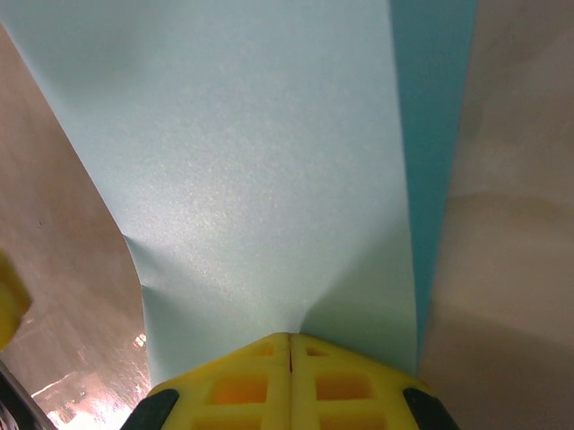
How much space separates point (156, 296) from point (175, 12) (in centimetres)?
9.1

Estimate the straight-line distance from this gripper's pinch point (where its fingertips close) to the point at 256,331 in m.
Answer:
0.011

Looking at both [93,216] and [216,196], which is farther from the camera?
[93,216]

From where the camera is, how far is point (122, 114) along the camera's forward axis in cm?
10.8

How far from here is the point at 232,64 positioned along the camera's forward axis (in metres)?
0.076

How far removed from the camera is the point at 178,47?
85 mm

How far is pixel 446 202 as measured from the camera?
0.204ft

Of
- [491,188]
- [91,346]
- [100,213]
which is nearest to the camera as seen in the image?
[491,188]

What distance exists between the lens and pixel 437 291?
67 millimetres

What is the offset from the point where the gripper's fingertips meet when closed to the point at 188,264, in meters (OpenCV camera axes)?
(-0.031, -0.021, 0.015)

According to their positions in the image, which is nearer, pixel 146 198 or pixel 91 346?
pixel 146 198

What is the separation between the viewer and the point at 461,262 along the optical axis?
0.208 feet

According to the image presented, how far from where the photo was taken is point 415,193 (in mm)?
63

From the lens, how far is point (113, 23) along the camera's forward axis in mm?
98

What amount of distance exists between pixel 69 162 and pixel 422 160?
0.452 feet

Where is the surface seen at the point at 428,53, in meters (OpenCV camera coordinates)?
(0.022, -0.026, 0.055)

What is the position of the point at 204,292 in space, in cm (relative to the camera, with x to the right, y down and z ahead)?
(-2.5, 2.3, 10.8)

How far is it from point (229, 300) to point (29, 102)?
0.418 ft

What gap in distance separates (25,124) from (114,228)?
2.86 inches

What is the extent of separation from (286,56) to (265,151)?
2.0cm

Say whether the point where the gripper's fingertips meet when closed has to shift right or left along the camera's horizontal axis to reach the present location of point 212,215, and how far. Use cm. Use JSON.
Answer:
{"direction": "left", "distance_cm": 2.1}

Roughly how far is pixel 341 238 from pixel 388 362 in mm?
29

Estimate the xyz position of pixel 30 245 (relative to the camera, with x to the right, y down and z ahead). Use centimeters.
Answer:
(-14.2, 1.4, 19.3)

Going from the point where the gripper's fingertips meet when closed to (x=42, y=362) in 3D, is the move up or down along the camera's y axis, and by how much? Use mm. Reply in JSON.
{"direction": "down", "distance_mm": 63}

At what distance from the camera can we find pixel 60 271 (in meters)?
0.176

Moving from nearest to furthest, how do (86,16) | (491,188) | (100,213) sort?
1. (491,188)
2. (86,16)
3. (100,213)

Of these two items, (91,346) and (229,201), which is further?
(91,346)
